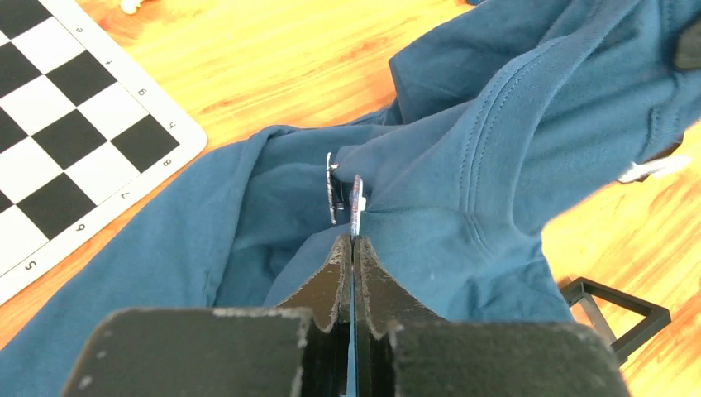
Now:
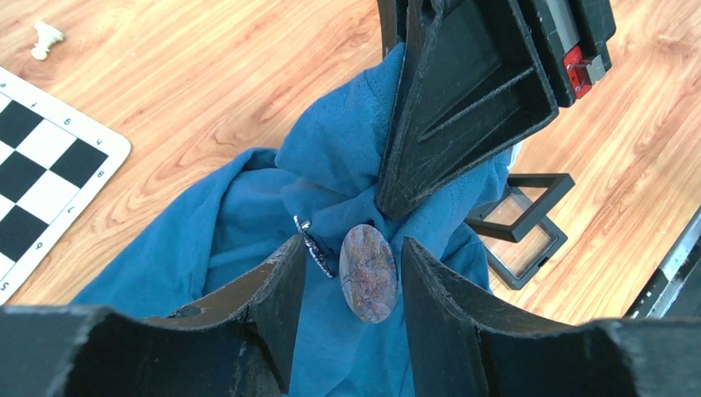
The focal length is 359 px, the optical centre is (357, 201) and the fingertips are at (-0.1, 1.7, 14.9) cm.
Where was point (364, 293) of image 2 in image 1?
out of view
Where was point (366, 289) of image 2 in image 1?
out of view
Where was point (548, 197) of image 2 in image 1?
[646, 330]
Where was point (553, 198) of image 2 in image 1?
[649, 332]
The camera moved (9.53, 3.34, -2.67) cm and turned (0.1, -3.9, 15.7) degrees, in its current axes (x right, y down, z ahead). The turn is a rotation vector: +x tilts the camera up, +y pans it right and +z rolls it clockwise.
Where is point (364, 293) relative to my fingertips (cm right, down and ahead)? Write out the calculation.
In image 1: out of view, so can't triangulate
Estimated depth: about 15.4 cm
Right of the camera = (x - centre x) * depth / focal length = (364 - 357) * 15.4 / 359 = 0.3 cm
Down from the camera = (y - centre y) * depth / focal length = (293 - 201) * 15.4 / 359 = 3.9 cm
Offset = (right, down, depth) - fingertips = (0.3, 3.9, 15.4) - (-0.1, 1.7, 14.9) = (0.4, 2.2, 0.5) cm
If I closed now, would that point be between the fingertips? maybe
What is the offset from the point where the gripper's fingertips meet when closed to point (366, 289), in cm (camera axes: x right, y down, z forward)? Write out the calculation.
In image 1: out of view, so can't triangulate
Estimated depth: about 15.3 cm
Right of the camera = (x - centre x) * depth / focal length = (366 - 357) * 15.3 / 359 = 0.4 cm
Down from the camera = (y - centre y) * depth / focal length = (289 - 201) * 15.3 / 359 = 3.8 cm
Offset = (right, down, depth) - fingertips = (0.4, 3.8, 15.3) - (-0.1, 1.7, 14.9) = (0.5, 2.1, 0.4) cm
If I closed now, would that point be between the fingertips? maybe
